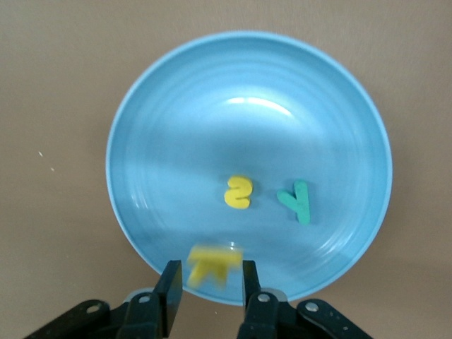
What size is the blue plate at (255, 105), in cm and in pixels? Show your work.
Actual span ~ 19.2 cm
Edges: (111, 131), (390, 189)
Span in pixels = sqrt((390 - 111)**2 + (189 - 131)**2) = 285 px
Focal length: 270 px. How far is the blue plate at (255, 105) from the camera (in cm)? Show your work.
Depth = focal length * actual span / span in pixels = 270 * 19.2 / 285 = 18.2 cm
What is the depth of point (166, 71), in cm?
18.1
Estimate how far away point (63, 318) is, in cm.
10.2
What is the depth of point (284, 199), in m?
0.206
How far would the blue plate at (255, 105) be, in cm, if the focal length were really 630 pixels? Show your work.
Depth = focal length * actual span / span in pixels = 630 * 19.2 / 285 = 42.4 cm
